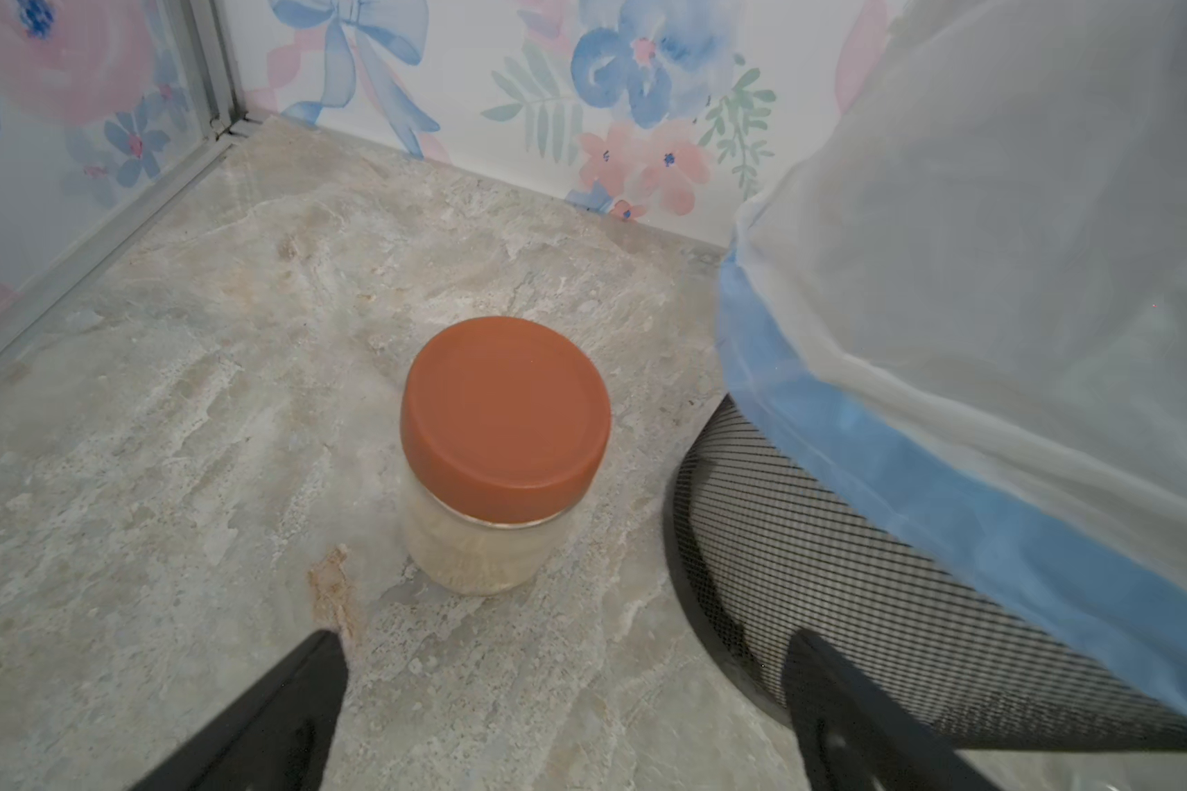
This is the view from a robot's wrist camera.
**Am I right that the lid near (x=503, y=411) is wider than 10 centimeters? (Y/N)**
N.

